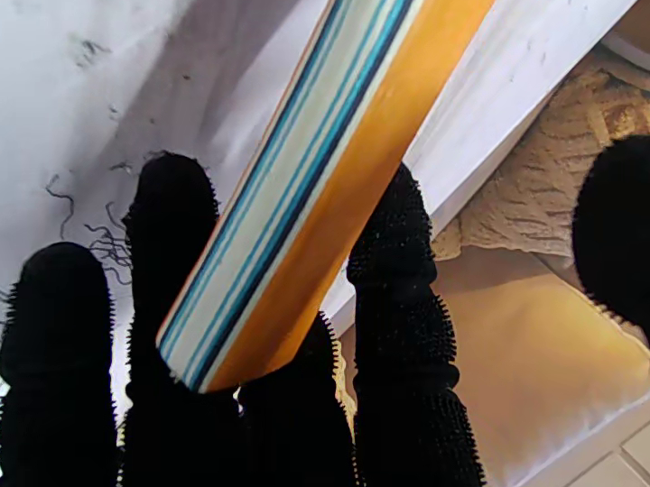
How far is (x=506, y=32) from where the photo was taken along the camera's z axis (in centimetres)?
22.0

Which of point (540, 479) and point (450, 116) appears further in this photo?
point (540, 479)

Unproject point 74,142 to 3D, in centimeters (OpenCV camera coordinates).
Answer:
(-5.1, -2.1, 9.9)

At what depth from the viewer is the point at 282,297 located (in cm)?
8.3

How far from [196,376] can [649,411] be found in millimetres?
429

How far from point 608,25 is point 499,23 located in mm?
175

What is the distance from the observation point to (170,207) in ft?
0.292

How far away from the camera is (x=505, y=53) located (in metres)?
0.237

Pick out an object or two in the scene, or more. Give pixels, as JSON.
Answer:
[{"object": "striped handle", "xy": [323, 150]}]

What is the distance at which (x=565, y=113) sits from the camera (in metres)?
0.444

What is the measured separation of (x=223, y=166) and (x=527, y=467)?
1.339 ft

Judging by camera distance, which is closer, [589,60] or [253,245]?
[253,245]

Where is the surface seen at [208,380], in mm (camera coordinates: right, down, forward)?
(-20, 23, 83)

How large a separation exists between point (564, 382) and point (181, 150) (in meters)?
0.402

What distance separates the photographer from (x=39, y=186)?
0.100 metres

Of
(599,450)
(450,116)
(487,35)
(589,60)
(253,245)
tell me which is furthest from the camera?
(589,60)

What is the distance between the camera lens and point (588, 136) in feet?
1.421

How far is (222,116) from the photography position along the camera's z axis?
126mm
